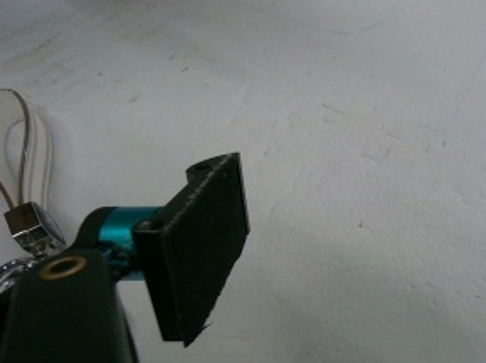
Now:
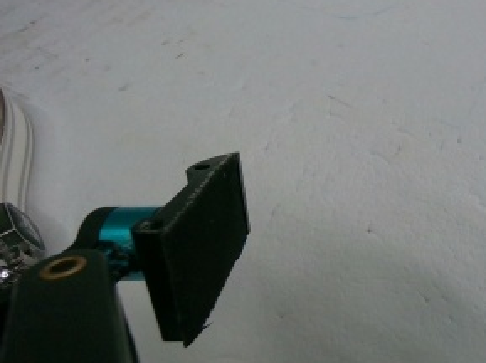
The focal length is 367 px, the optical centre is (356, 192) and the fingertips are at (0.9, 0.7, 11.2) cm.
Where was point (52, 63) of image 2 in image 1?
[68, 77]
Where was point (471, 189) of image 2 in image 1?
[455, 187]
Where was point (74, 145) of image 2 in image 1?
[90, 151]
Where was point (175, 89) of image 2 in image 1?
[181, 100]
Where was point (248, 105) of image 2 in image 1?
[248, 113]
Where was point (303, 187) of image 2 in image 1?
[300, 187]
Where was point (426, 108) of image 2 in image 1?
[413, 114]
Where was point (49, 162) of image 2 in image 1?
[67, 166]
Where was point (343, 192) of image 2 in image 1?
[337, 191]
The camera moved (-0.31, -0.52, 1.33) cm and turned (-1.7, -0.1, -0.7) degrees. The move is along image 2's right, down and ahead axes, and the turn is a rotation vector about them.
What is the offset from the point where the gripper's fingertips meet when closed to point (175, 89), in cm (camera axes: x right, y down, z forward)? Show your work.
Same point in image 1: (181, 100)
Lens distortion: small
Corrected for the turn = (181, 100) rotated by (1.7, 0.1, 0.7) degrees = (182, 86)
Parallax in x = 182 - 175 = 7 px, too small to triangulate
Depth by eye ≈ 17.5 cm
Right of the camera = (x - centre x) × depth / focal length = (175 - 356) × 17.5 / 367 = -8.6 cm
Down from the camera = (y - centre y) × depth / focal length = (89 - 192) × 17.5 / 367 = -4.9 cm
Offset = (right, down, depth) - fingertips = (-8.6, -4.9, 17.5) - (0.9, 0.7, 11.2) = (-9.5, -5.6, 6.3) cm
Between the fingers? no
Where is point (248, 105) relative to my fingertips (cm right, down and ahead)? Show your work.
Same point in image 1: (248, 113)
Lens distortion: small
Corrected for the turn = (248, 113) rotated by (1.7, 0.1, 0.7) degrees = (249, 100)
Parallax in y = 100 - 105 = -5 px, too small to triangulate
Depth by eye ≈ 17.2 cm
Right of the camera = (x - centre x) × depth / focal length = (248 - 356) × 17.2 / 367 = -5.1 cm
Down from the camera = (y - centre y) × depth / focal length = (105 - 192) × 17.2 / 367 = -4.1 cm
Offset = (right, down, depth) - fingertips = (-5.1, -4.1, 17.2) - (0.9, 0.7, 11.2) = (-6.0, -4.8, 6.0) cm
Between the fingers? no
